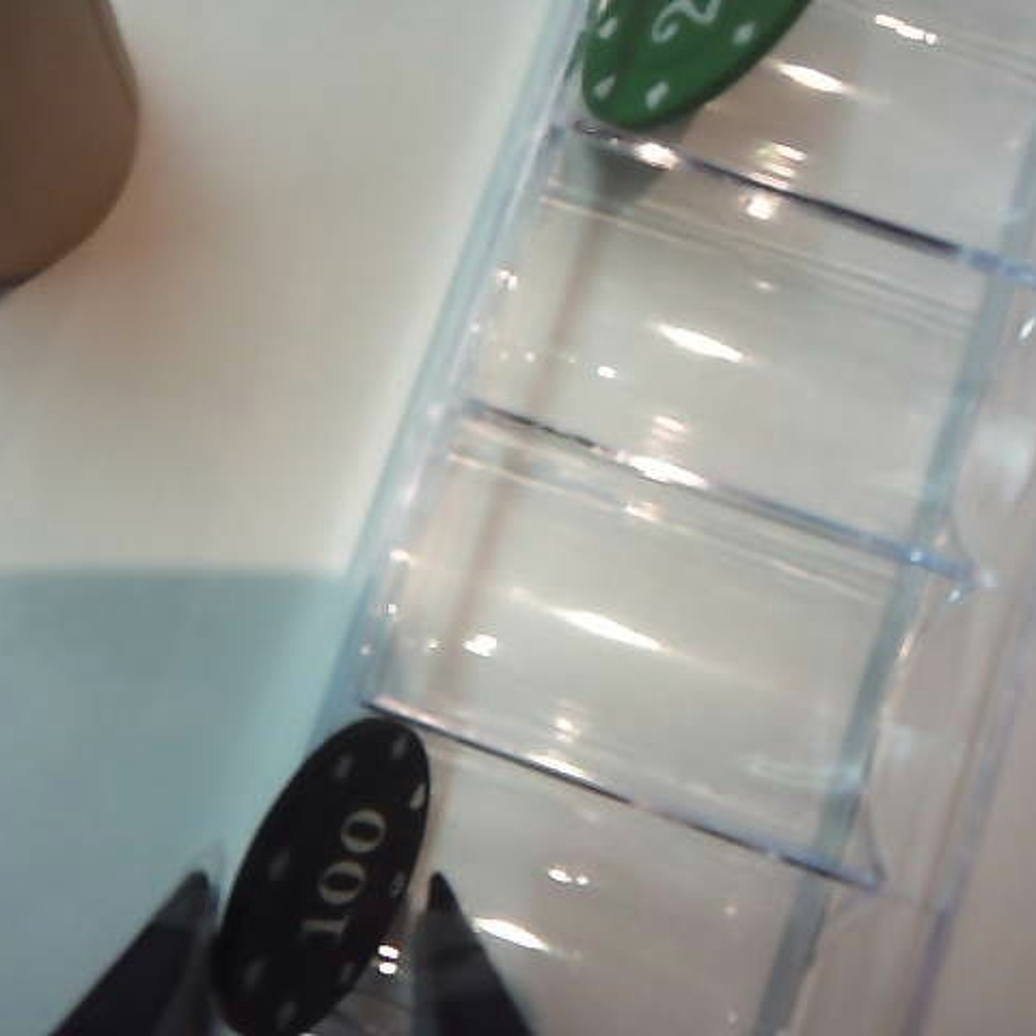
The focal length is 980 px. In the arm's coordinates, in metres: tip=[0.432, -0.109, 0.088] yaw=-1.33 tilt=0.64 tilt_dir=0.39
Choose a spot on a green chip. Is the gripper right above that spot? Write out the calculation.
Green chip: pixel (659, 55)
Going straight down, the gripper lands at: (355, 861)
Gap right in the picture ≈ 0.036 m
Gap up in the picture ≈ 0.102 m
Picture right, in the arm's axes = (cos(yaw), sin(yaw)) = (cos(-1.33), sin(-1.33)) = (0.238, -0.971)
Picture up, in the arm's axes = (-sin(yaw), cos(yaw)) = (0.971, 0.238)
Move = gap right · picture right + gap up · picture up = 0.036 · (0.238, -0.971) + 0.102 · (0.971, 0.238) = (0.108, -0.011) m
Goal = tip + move = (0.432, -0.109) + (0.108, -0.011) = (0.540, -0.120) m
Distance to move = √(0.108² + (-0.011)²) = 0.109 m
Lined up (within 0.02 m)? 0.109 ≥ 0.02, so no
